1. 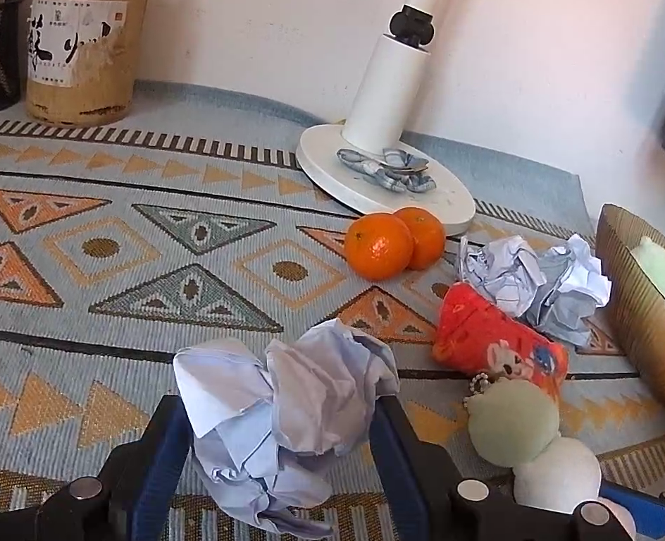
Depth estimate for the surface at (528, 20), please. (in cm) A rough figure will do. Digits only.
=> 38
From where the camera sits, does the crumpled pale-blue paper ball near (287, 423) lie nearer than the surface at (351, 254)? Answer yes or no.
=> Yes.
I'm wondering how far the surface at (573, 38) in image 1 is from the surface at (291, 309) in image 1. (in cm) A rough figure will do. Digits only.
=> 47
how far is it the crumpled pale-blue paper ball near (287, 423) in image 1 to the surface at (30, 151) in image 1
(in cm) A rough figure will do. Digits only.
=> 28
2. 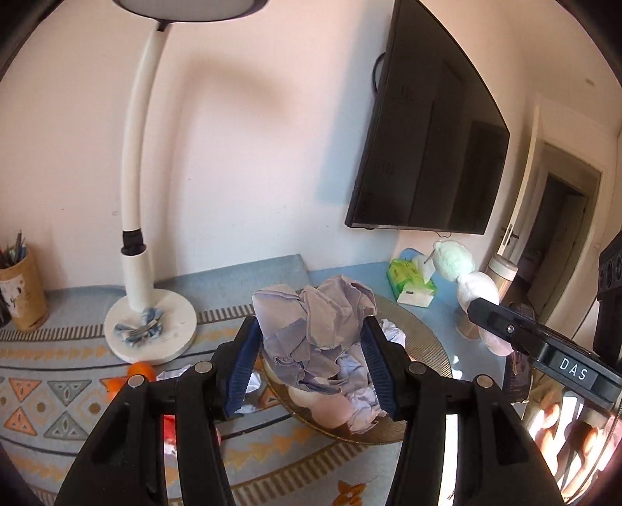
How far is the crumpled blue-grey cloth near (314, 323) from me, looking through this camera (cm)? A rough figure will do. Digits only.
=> 10
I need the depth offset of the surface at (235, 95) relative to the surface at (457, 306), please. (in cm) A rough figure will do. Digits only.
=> -26
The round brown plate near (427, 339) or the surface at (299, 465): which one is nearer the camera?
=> surface at (299, 465)
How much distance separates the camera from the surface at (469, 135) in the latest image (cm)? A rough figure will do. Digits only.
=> 52
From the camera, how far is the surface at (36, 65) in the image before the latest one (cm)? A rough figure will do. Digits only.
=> 25
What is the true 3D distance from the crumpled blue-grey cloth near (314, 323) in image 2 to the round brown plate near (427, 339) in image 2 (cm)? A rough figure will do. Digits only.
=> 31
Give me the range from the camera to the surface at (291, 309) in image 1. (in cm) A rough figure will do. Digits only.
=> 21
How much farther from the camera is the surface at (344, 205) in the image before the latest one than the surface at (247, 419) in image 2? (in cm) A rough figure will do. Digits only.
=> 8
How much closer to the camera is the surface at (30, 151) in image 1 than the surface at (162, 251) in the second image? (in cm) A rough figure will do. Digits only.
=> 12
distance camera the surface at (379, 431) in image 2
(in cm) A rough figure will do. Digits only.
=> 21
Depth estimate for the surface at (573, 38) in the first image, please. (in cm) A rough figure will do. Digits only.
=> 40
